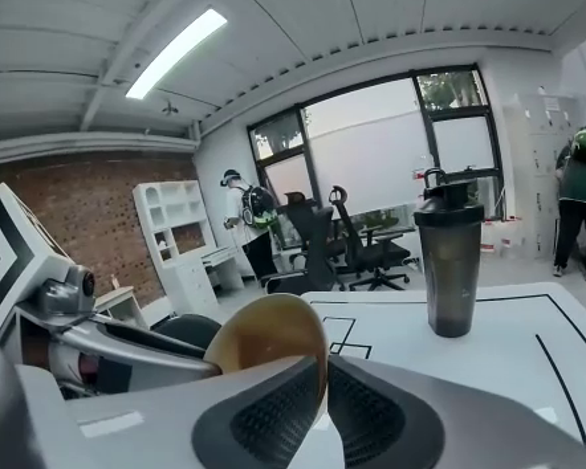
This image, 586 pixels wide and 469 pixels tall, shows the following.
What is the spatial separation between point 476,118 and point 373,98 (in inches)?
55.46

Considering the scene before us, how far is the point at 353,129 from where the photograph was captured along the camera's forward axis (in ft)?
8.477

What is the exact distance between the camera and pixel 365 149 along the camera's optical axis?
2.572 m

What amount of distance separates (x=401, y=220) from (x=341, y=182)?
3.364 feet

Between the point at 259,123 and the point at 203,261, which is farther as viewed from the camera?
the point at 259,123

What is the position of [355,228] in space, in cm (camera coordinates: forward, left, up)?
(289.9, -93.7, 9.8)

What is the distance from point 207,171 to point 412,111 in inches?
130.30

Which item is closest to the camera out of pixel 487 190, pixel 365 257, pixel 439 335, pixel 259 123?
pixel 439 335

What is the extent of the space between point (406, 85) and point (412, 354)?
10.487 ft

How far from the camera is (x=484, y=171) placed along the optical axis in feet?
6.157

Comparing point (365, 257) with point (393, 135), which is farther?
point (393, 135)

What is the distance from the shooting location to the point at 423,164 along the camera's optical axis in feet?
5.860

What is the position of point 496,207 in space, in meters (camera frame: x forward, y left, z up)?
(1.917, -2.728, 0.451)

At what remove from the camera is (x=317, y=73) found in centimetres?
222.0

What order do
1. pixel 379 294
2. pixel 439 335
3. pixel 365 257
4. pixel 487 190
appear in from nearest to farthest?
1. pixel 439 335
2. pixel 379 294
3. pixel 365 257
4. pixel 487 190

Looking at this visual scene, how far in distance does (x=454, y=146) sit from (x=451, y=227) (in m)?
2.854

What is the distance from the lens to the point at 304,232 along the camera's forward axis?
7.789 ft

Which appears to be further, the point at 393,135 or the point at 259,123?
the point at 259,123

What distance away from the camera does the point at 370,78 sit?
2281mm

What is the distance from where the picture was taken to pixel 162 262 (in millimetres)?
2485

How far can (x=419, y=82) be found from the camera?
79.95 inches

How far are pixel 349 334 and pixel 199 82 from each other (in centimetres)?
307.5

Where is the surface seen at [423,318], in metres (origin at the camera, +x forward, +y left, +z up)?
(0.276, -0.219, -0.141)
